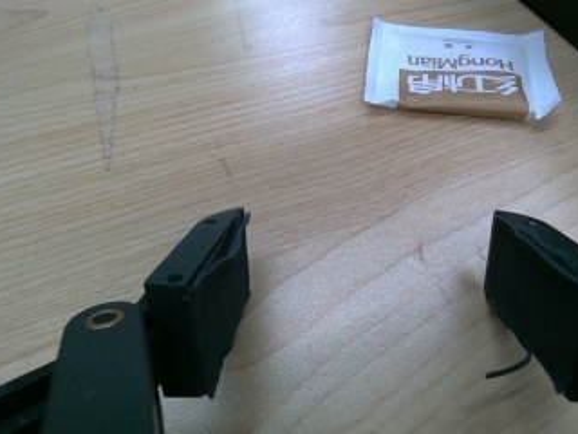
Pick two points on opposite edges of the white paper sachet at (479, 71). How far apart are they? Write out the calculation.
Real span ≈ 6.6 cm
Edges: (369, 63), (551, 77)
Apparent span = √((551 - 369)² + (77 - 63)²) = 183 px
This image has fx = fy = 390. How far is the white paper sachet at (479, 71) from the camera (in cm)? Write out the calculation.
Depth = focal length · real span / apparent span = 390 · 6.6 / 183 = 14.1 cm
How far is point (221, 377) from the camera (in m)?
0.10
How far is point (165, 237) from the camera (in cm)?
11.4
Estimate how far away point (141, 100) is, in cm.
14.1
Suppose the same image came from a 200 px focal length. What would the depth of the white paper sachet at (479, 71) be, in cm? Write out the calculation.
Depth = focal length · real span / apparent span = 200 · 6.6 / 183 = 7.2 cm
